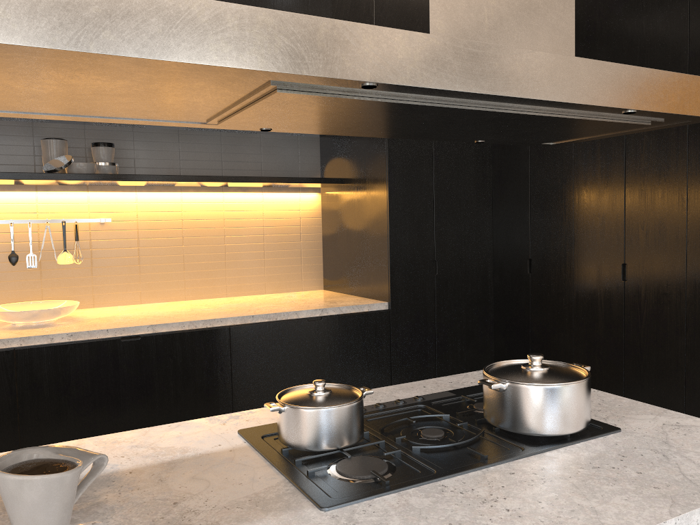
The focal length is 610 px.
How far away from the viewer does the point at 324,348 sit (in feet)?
12.5

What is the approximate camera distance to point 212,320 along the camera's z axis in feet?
11.4

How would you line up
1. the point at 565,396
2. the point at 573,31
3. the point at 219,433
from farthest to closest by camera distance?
the point at 219,433 → the point at 565,396 → the point at 573,31

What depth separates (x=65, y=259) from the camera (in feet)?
13.1

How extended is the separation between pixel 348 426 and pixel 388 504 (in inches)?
10.5

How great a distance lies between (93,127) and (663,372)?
379 centimetres

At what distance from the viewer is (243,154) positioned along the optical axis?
4537mm

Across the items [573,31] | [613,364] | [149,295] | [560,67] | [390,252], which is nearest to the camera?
[560,67]

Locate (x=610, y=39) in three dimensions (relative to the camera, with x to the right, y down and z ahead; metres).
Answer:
(1.48, -1.27, 3.46)

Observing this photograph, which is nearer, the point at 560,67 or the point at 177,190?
the point at 560,67

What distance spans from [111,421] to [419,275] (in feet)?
6.87

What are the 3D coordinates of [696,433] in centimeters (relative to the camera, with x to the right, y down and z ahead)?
(83, 41, 146)

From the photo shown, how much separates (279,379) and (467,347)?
56.8 inches

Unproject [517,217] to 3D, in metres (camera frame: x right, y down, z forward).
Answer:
(1.16, -0.31, 4.18)

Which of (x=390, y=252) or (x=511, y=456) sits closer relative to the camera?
(x=511, y=456)

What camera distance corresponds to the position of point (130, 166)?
4163 millimetres

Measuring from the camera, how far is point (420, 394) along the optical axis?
1851mm

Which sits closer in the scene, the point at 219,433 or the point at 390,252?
the point at 219,433

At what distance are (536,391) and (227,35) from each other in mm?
1019

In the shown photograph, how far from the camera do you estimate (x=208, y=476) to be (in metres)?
1.27

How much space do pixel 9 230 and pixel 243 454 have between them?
10.4 feet

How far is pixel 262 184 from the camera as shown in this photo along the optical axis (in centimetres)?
440

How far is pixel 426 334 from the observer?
13.7ft
